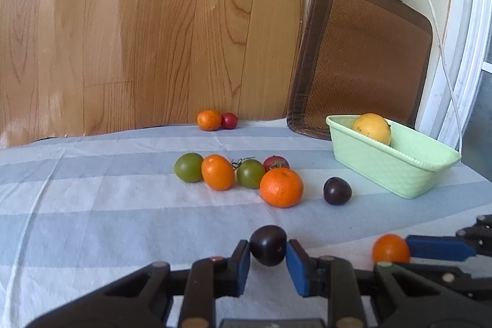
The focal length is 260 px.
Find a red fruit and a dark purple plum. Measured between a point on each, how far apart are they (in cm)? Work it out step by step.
Red fruit: at (230, 121), depth ≈ 42.0 cm
Dark purple plum: at (268, 244), depth ≈ 14.8 cm
Offset across the image ≈ 15.4 cm
Depth offset = 42.0 − 14.8 = 27.2 cm
Total distance = √(offset across the image² + depth offset²) = √(15.4² + 27.2²) = 31.3 cm
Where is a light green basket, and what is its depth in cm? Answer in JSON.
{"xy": [389, 165], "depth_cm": 28.0}
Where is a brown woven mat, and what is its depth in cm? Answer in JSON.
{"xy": [364, 56], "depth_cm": 45.5}
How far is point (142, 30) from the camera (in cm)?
30.8
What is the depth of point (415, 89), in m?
0.565
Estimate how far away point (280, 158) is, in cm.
26.3
